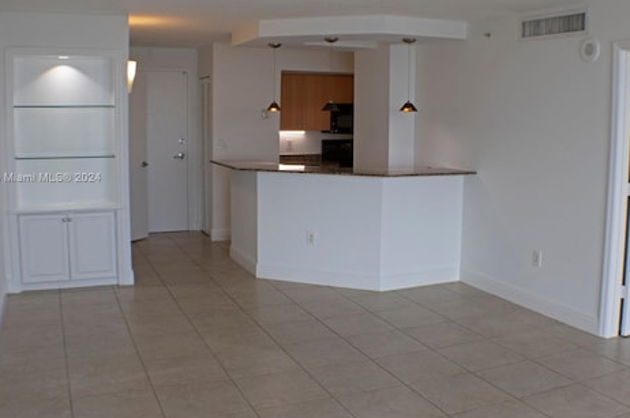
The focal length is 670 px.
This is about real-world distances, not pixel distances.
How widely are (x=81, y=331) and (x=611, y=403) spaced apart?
11.5 ft

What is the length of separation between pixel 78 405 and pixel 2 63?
3.37 metres

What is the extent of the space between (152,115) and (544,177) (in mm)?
5378

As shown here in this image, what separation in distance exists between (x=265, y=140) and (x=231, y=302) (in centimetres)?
321

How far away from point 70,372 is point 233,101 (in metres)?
4.64

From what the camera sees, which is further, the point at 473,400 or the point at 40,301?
the point at 40,301

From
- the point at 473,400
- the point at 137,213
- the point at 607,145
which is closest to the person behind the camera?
the point at 473,400

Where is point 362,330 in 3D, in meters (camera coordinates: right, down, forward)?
(0.34, 0.88, 4.86)

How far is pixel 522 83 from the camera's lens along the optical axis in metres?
5.28

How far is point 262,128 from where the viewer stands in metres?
8.31

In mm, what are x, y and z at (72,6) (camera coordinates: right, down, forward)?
(-1900, -1602, 5332)

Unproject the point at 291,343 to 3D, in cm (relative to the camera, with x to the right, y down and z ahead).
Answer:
(-16, 91, 457)

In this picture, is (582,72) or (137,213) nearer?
(582,72)

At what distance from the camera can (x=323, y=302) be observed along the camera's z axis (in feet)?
18.2

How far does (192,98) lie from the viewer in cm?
883

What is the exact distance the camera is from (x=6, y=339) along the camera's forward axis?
4702mm

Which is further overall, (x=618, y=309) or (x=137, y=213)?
(x=137, y=213)

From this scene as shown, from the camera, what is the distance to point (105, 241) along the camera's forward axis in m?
6.10

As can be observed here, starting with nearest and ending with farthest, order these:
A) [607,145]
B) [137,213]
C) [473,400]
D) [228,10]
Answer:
[473,400] → [607,145] → [228,10] → [137,213]

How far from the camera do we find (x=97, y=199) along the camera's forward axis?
20.9 ft

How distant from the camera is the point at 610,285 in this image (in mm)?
4599

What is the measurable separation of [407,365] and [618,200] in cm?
188

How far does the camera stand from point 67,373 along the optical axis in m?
4.10
